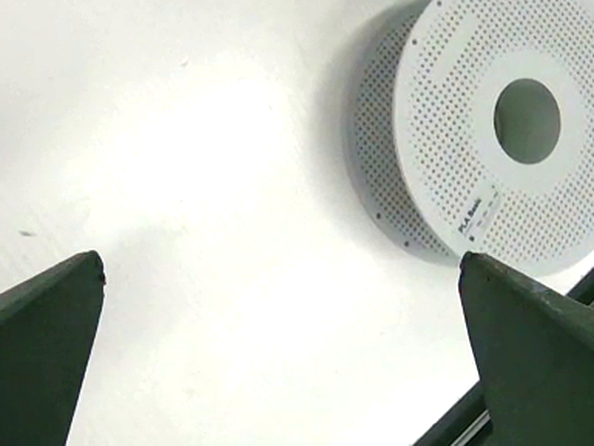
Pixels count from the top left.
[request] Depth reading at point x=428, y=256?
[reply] Along the camera's viewing axis, point x=428, y=256 is 42.4 cm out.
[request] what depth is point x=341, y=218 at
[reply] Looking through the camera, point x=341, y=218 is about 40.6 cm away.
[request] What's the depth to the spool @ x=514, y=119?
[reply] The distance between the lens and the spool @ x=514, y=119 is 41.3 cm.
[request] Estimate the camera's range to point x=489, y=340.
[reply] The z-distance from the camera to point x=489, y=340 is 13.1 cm.
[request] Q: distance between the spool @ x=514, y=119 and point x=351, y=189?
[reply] The Euclidean distance from the spool @ x=514, y=119 to point x=351, y=189 measures 12.2 cm.
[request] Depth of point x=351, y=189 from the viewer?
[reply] The distance between the lens and point x=351, y=189 is 40.7 cm.
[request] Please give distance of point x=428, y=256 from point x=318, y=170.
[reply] The vector from point x=428, y=256 to point x=318, y=170 has a length of 10.0 cm.
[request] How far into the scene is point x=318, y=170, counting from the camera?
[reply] The range from the camera to point x=318, y=170 is 39.7 cm.
